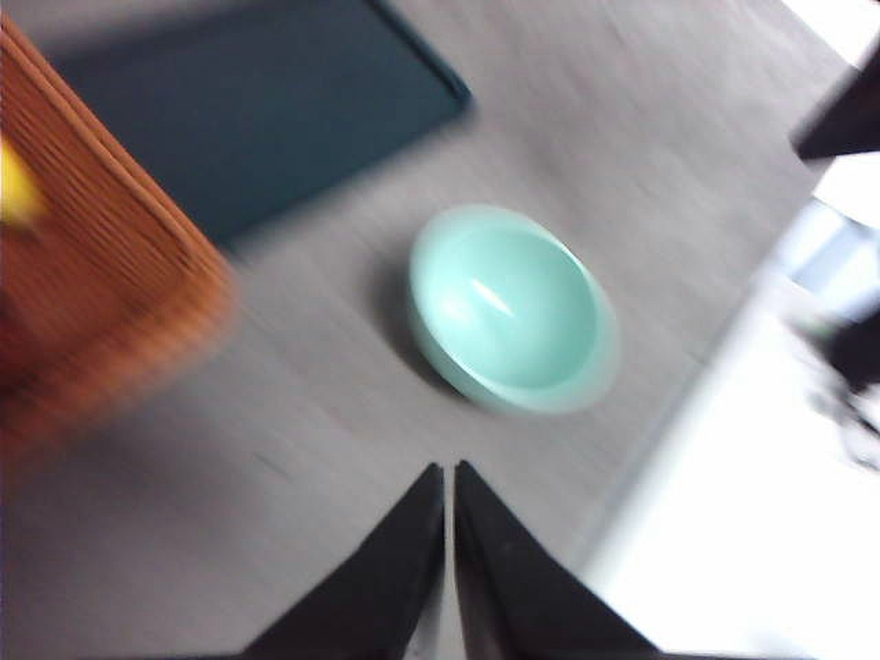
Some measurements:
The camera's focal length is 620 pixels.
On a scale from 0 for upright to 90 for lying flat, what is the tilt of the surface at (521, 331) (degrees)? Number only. 61
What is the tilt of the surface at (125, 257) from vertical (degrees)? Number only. 24
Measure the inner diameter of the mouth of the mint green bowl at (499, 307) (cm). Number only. 11
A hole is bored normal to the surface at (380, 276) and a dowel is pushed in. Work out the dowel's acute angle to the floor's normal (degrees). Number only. 0
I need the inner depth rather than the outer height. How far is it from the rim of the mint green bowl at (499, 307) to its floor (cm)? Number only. 5
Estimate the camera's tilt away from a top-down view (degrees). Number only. 35
